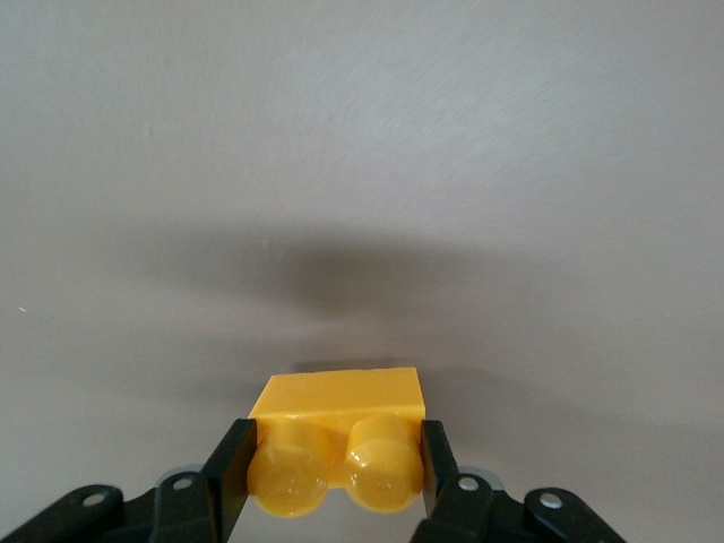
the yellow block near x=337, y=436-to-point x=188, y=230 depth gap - 5.7 centimetres
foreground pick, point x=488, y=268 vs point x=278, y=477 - point x=278, y=477
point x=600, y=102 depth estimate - 18.8 centimetres
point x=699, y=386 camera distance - 21.4 centimetres
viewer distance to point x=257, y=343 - 22.0 centimetres
